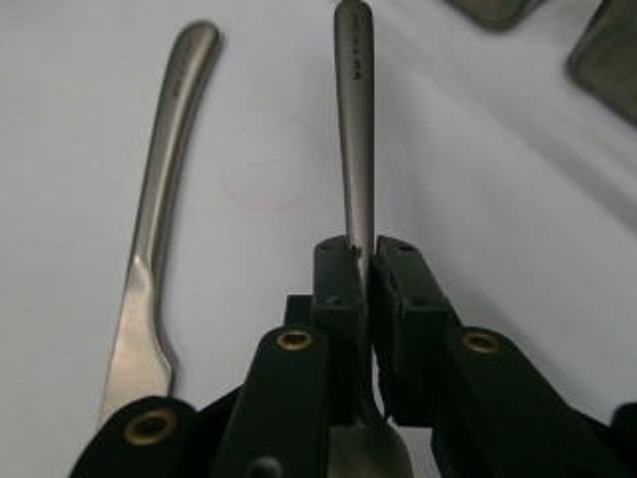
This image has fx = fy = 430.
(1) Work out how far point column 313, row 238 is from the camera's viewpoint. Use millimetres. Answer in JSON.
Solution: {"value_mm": 148}
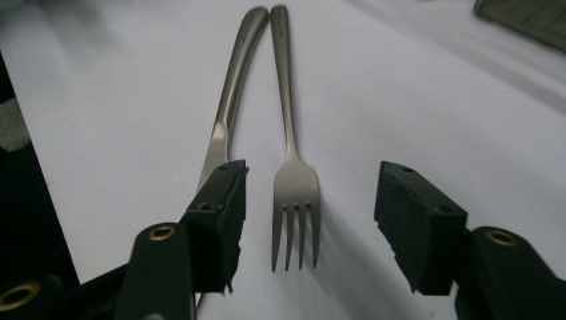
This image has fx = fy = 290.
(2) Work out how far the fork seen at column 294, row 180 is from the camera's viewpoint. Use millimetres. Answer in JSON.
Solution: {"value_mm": 150}
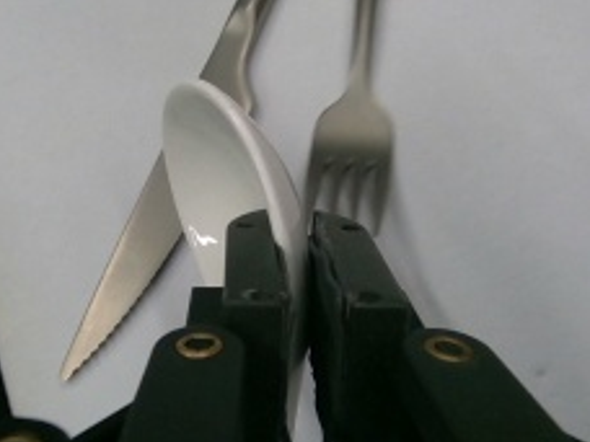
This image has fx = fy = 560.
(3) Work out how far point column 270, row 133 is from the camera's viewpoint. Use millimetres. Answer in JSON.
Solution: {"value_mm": 173}
